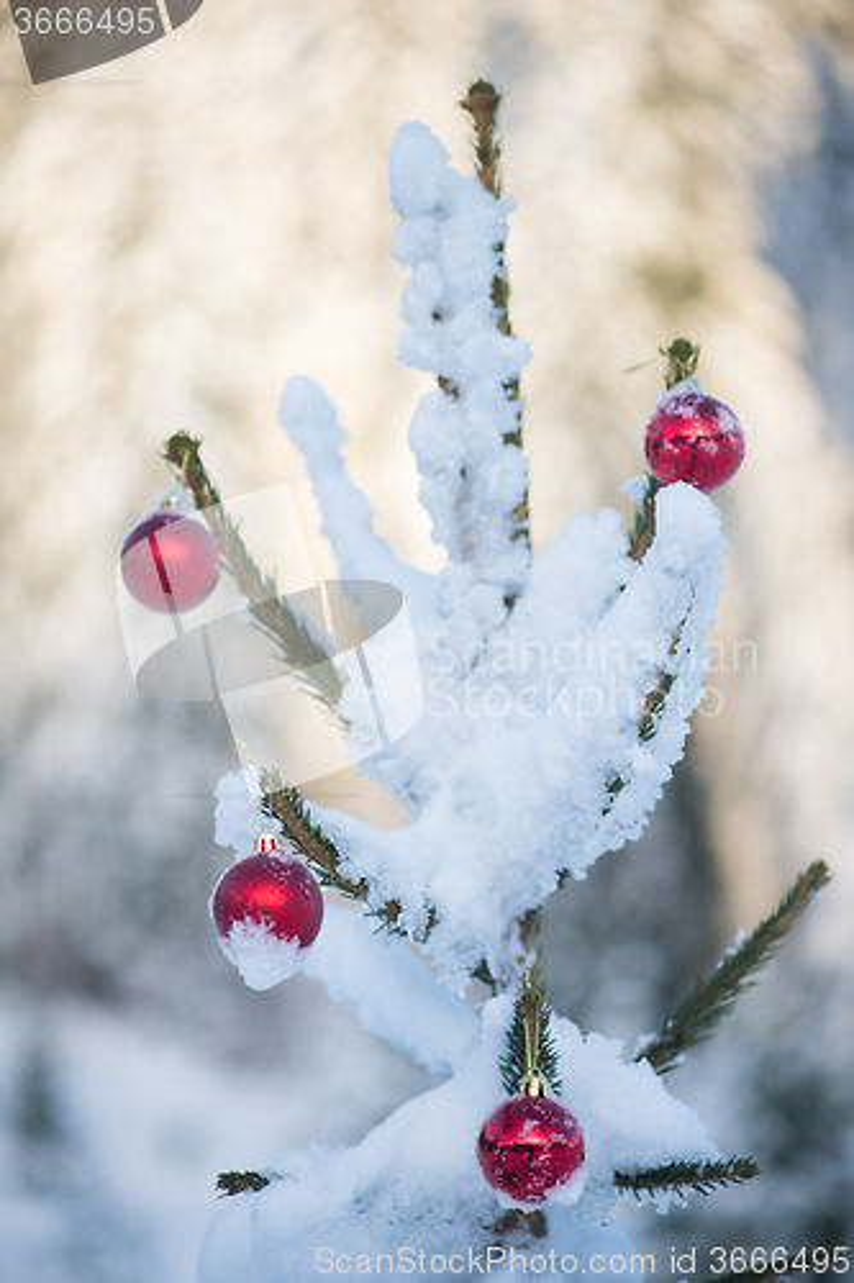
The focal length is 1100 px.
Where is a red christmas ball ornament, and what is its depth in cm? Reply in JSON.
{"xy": [267, 914], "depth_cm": 59.0}
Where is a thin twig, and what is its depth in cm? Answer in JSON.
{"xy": [501, 286], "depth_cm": 70.5}
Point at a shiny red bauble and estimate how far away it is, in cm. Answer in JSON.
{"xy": [532, 1150], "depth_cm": 58.1}
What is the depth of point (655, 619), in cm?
59.1
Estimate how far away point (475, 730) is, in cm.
70.6
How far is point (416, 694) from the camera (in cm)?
70.7
